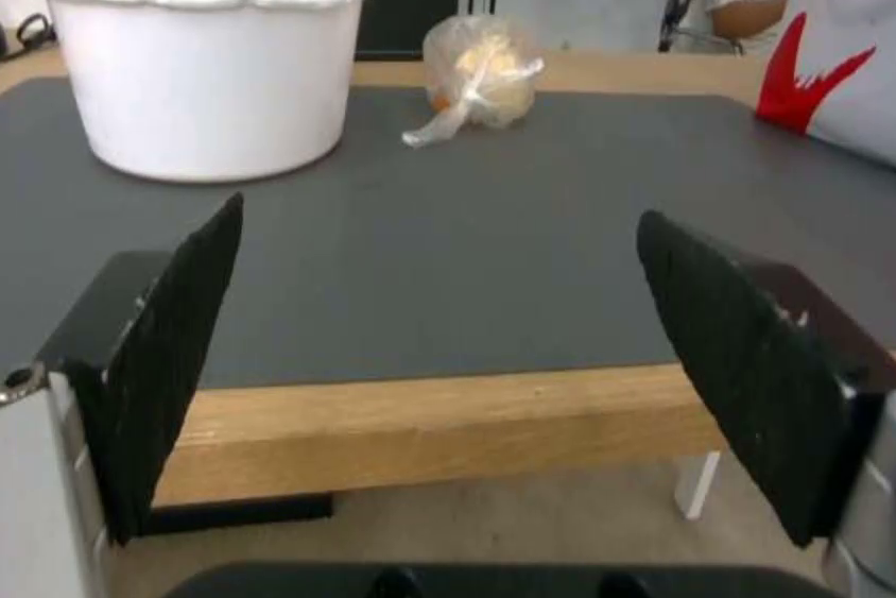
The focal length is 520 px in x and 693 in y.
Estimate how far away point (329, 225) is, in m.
0.300
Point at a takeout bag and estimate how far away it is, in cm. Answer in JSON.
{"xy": [836, 83], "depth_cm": 44.0}
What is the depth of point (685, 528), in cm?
114.5
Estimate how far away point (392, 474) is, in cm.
20.3
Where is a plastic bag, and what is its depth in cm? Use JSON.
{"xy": [482, 64], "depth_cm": 44.3}
